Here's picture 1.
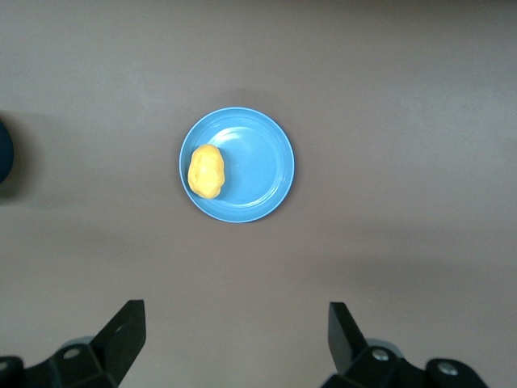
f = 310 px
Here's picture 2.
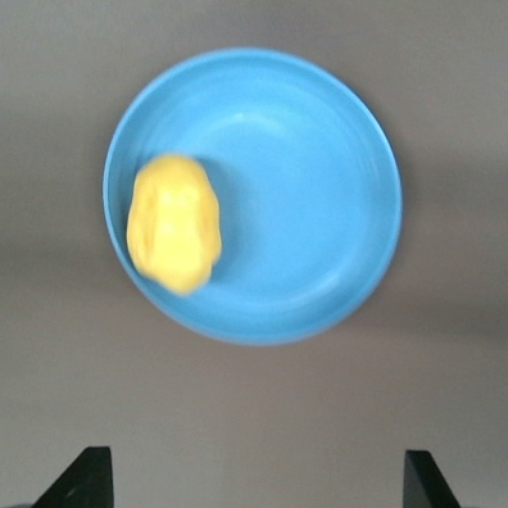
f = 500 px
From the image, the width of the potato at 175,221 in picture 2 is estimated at 5.8 centimeters.
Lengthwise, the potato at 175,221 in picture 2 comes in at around 8.8 centimeters.
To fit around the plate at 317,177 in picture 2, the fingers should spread 19.6 centimeters.
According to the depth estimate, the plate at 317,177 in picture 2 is 33.5 centimeters from the camera.
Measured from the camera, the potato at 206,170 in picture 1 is 50.8 centimeters away.
